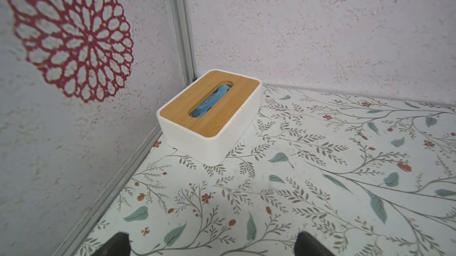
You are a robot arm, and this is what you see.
Is the fingertip distance to the white box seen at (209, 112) shorter than 10 inches? (Y/N) Y
